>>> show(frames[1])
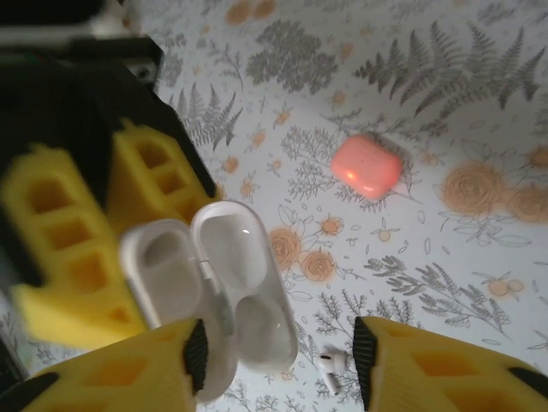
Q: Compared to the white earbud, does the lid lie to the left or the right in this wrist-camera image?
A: Left.
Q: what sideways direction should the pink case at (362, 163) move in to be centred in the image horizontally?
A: Left.
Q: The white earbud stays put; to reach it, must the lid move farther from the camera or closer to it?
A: Farther.
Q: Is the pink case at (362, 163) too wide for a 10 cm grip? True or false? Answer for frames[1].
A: False.
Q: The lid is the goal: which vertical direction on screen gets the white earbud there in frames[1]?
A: Up.
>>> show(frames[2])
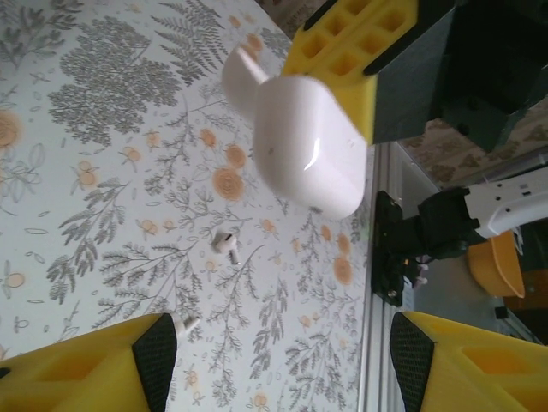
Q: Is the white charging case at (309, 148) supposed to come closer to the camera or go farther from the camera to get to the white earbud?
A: Farther.
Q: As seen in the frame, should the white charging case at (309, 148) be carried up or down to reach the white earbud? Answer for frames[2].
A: Down.
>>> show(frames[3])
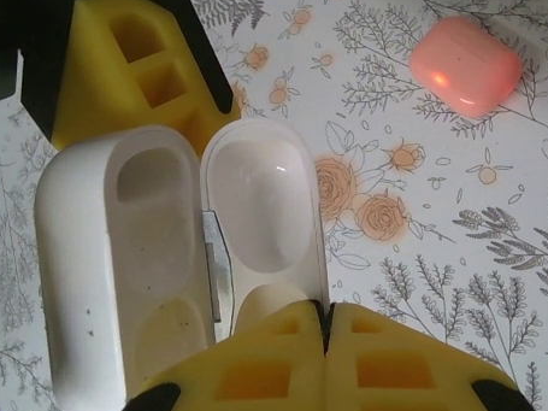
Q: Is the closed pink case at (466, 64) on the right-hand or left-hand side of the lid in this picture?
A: Right.
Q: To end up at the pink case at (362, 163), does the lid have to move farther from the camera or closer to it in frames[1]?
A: Farther.
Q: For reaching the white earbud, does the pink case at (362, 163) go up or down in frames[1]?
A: Down.
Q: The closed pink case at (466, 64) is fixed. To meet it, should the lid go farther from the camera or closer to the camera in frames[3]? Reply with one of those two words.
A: Farther.
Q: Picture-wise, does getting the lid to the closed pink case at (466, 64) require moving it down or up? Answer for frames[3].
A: Up.
